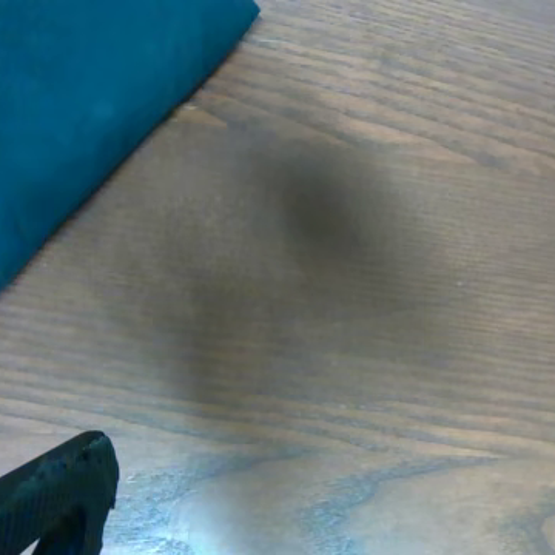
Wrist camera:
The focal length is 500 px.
**Question:** Is the stitched blue fabric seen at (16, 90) found on the right side of the jaws from the camera's view?
(1) No
(2) Yes
**Answer:** 1

**Question:** How should the TCP move vertically in its camera image, up or down, to point straight at the stitched blue fabric?
(1) down
(2) up
**Answer:** 2

**Question:** Estimate how much forward motion is left before the fingertips draw even with the stitched blue fabric.
(1) 107mm
(2) 189mm
**Answer:** 2

